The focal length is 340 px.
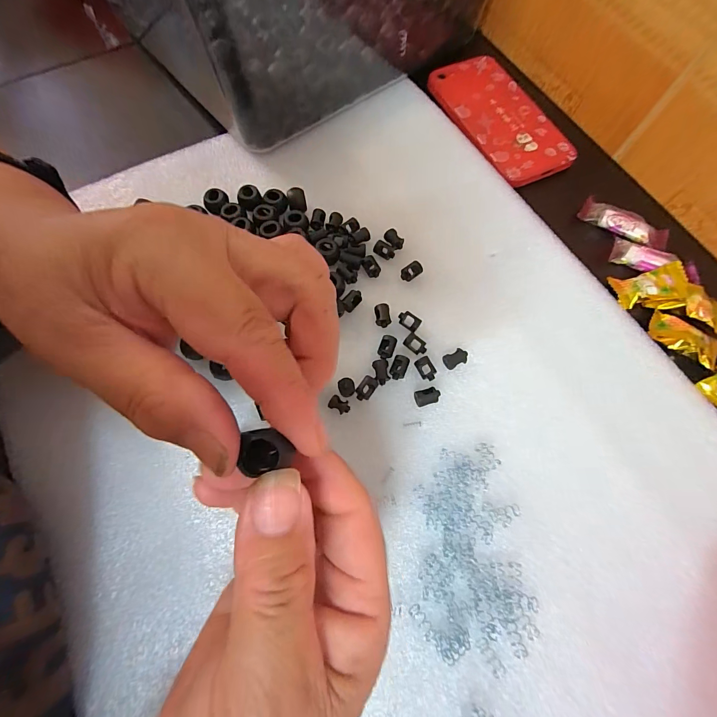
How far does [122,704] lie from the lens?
0.526 ft

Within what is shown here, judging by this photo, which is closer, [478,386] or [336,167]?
[478,386]

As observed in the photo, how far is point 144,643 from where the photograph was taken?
169 mm

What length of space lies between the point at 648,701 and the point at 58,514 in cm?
31.1

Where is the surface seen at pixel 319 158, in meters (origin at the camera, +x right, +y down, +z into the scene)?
(-0.032, -0.162, 0.276)

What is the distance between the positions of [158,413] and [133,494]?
0.432ft

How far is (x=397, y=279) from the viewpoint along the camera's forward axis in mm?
235

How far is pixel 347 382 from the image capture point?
7.98 inches

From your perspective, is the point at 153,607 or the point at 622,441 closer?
the point at 153,607

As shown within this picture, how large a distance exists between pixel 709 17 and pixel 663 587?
33.7 centimetres

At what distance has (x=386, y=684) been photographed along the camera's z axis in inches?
6.49

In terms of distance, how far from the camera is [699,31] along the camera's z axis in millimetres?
216

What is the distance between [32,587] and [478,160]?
1.237 ft

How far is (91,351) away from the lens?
98 millimetres

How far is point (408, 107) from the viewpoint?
0.294 metres

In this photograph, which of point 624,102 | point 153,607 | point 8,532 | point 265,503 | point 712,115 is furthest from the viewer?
point 624,102

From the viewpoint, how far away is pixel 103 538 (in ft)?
0.596

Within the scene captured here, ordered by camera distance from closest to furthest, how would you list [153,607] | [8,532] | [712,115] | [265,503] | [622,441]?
[265,503]
[8,532]
[153,607]
[622,441]
[712,115]

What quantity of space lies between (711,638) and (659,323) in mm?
179

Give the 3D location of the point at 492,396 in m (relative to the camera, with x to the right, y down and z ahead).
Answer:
(0.084, 0.024, 0.214)

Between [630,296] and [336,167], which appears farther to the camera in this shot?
[336,167]

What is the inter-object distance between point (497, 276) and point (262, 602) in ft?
0.755

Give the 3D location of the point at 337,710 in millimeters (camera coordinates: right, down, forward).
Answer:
(-6, 102, 99)
